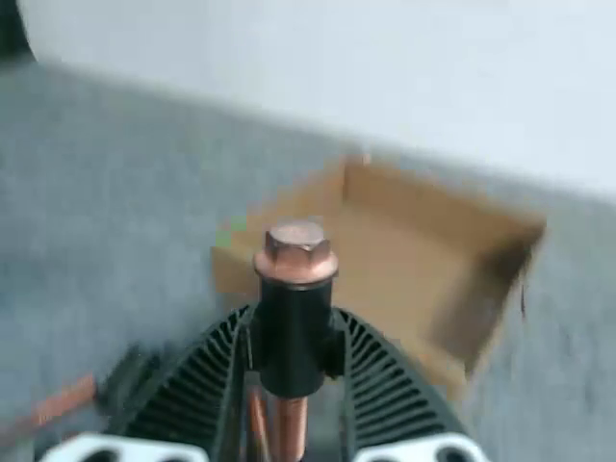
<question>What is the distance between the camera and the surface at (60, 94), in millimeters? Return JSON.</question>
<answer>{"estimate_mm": 493}</answer>
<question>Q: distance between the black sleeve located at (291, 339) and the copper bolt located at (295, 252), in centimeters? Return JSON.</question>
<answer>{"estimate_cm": 2.3}</answer>
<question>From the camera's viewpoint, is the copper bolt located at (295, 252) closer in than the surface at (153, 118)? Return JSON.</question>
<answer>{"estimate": true}</answer>
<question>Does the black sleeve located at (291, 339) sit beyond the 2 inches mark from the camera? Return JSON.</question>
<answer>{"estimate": true}</answer>
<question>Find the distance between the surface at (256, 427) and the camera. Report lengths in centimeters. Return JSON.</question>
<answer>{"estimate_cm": 19.8}</answer>
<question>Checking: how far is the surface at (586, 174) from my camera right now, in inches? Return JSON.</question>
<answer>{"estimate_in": 16.2}</answer>
